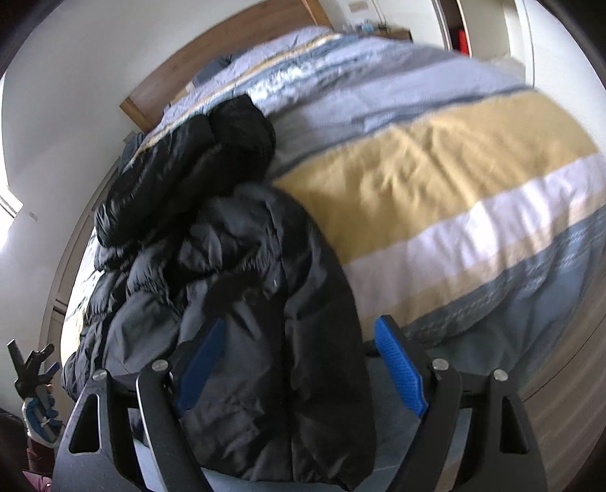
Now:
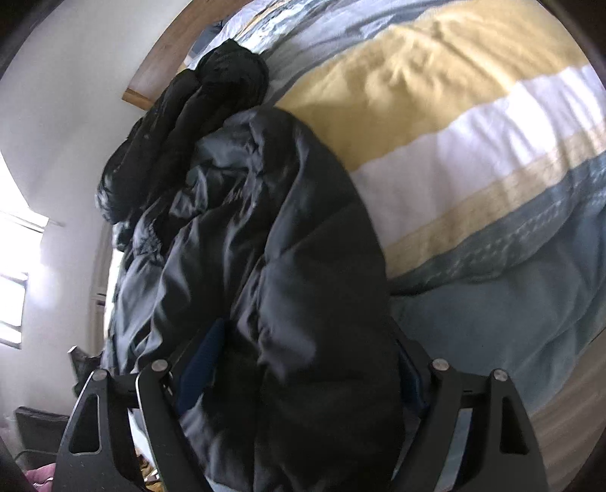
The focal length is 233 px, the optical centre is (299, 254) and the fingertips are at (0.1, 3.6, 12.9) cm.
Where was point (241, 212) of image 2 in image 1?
[258, 281]
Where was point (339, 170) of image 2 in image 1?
[337, 268]
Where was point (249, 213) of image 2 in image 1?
[266, 285]
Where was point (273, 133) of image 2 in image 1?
[291, 224]
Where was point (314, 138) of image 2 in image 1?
[319, 232]
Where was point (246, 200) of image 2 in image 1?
[263, 273]
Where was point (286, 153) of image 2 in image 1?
[300, 243]
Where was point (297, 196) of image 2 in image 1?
[314, 280]
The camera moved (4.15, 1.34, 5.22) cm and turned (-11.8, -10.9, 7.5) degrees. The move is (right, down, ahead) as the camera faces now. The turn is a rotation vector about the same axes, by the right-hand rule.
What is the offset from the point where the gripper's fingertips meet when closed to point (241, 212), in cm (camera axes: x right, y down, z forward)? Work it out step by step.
Match in image 1: (258, 281)
Lens distortion: small
With the camera's turn undone = (258, 281) rotated by (11.8, 10.9, -7.5) degrees = (304, 235)
Disparity in x = 304 - 241 = 63 px
Pixels from centre = 304 - 299 = 5 px
Depth = (focal length * move right - pixels from centre * move ahead) / disparity = (233 * 4.15 - 5 * 5.22) / 63 = (966.95 - 26.1) / 63 = 940.85 / 63 = 14.9 cm
Right of the camera ≈ -3.9 cm
Down from the camera ≈ -2.8 cm
From the fingertips = (right, down, depth) - fingertips = (-3.9, -2.8, 14.9) - (0.1, 3.6, 12.9) = (-4.0, -6.4, 2.0) cm
Would the fingertips close on that exact spot? no
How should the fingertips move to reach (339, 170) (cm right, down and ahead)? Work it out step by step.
Match in image 1: (337, 268)
Lens distortion: small
With the camera's turn undone = (337, 268) rotated by (11.8, 10.9, -7.5) degrees = (384, 211)
Disparity in x = 384 - 339 = 45 px
Pixels from centre = 384 - 299 = 85 px
Depth = (focal length * move right - pixels from centre * move ahead) / disparity = (233 * 4.15 - 85 * 5.22) / 45 = (966.95 - 443.7) / 45 = 523.25 / 45 = 11.6 cm
Right of the camera ≈ 2.1 cm
Down from the camera ≈ -4.4 cm
From the fingertips = (right, down, depth) - fingertips = (2.1, -4.4, 11.6) - (0.1, 3.6, 12.9) = (2.0, -8.0, -1.3) cm
Would the fingertips close on that exact spot? no
